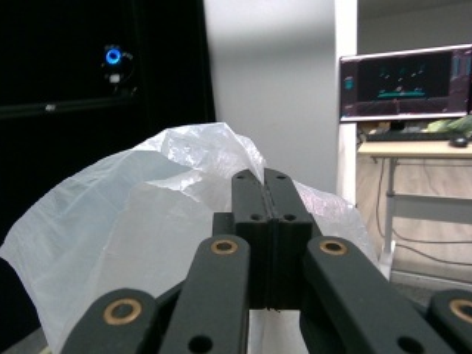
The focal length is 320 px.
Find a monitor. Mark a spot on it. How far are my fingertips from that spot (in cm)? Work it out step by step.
Where the fingertips would meet: pixel (256, 195), depth: about 11.2 cm
Monitor: pixel (404, 84), depth: about 163.7 cm
Ahead = object depth - fingertip depth = 163.7 - 11.2 = 152.5 cm
Right of the fingertips: about 88.4 cm
Down from the fingertips: about -47.7 cm
Total distance = sqrt(ahead^2 + right^2 + down^2) = sqrt(152.5^2 + 88.4^2 + (-47.7)^2) = 182.6 cm
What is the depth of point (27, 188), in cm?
130.2
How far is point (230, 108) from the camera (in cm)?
199.6
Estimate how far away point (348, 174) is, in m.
2.208
